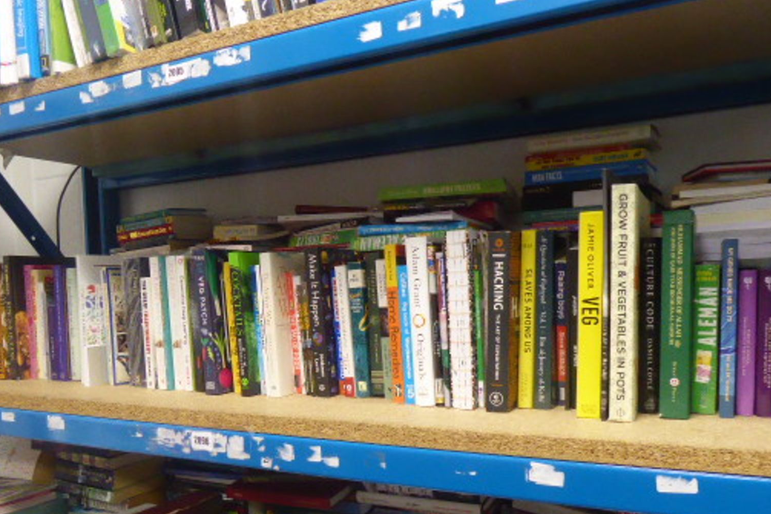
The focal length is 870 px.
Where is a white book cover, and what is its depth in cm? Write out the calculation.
Position in the image: (625, 297)
Endpoints: (621, 421), (627, 183)
Span in the image = √((627 - 621)² + (421 - 183)²) = 238 px
Physical span ≈ 24.7 cm
Depth = focal length × physical span / span in the image = 870 × 24.7 / 238 = 90.3 cm
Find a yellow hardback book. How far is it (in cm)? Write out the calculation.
Position in the image: (590, 315)
Endpoints: (588, 418), (592, 211)
Span in the image = √((592 - 588)² + (418 - 211)²) = 207 px
Physical span ≈ 22.0 cm
Depth = focal length × physical span / span in the image = 870 × 22.0 / 207 = 92.5 cm
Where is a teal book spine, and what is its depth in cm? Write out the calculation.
Position in the image: (676, 314)
Endpoints: (674, 417), (678, 210)
Span in the image = √((678 - 674)² + (417 - 210)²) = 207 px
Physical span ≈ 21.8 cm
Depth = focal length × physical span / span in the image = 870 × 21.8 / 207 = 91.6 cm
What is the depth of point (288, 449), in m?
0.99
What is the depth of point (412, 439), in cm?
92.8
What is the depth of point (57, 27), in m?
1.16
